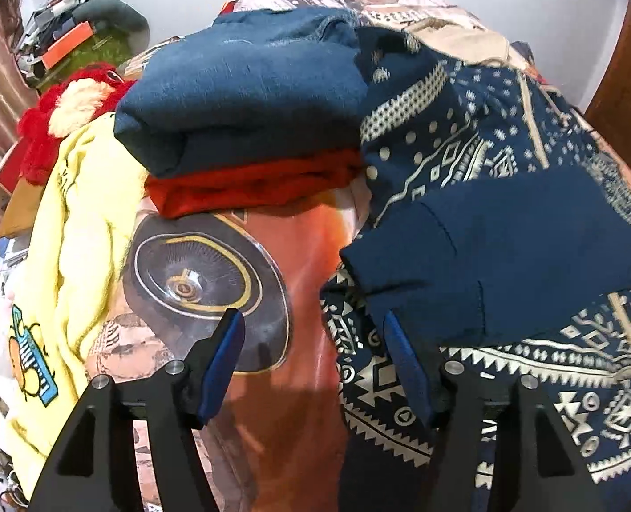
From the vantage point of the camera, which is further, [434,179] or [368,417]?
[434,179]

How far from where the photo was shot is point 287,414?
15.1cm

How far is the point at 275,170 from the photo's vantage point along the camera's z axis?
20.7 cm

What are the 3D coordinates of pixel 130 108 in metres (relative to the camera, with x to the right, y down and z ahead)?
(-0.115, -0.090, 0.122)

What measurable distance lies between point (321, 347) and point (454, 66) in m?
0.325

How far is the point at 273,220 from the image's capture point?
0.223 meters

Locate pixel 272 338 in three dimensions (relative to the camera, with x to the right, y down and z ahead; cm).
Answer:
(-2.8, 5.5, 17.3)

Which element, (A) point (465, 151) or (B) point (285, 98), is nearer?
(B) point (285, 98)

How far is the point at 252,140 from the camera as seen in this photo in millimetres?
170

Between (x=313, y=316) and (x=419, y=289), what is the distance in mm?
85

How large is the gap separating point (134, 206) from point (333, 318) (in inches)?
7.74

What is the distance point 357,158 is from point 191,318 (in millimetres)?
178

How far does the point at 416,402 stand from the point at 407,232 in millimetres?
82

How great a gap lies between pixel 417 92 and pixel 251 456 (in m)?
0.244

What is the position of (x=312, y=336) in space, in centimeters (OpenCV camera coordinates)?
(-0.2, 5.4, 17.9)

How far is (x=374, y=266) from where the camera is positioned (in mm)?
129

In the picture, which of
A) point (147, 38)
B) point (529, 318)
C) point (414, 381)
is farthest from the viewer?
point (147, 38)

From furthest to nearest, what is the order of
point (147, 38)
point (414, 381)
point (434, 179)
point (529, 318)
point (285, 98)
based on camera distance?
point (147, 38) → point (434, 179) → point (285, 98) → point (529, 318) → point (414, 381)

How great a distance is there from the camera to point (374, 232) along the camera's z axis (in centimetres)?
13.4

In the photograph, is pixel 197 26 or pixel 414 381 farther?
pixel 197 26

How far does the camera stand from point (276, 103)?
14.0 cm

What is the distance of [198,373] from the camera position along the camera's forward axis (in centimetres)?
7.4

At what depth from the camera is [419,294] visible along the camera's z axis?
0.402ft
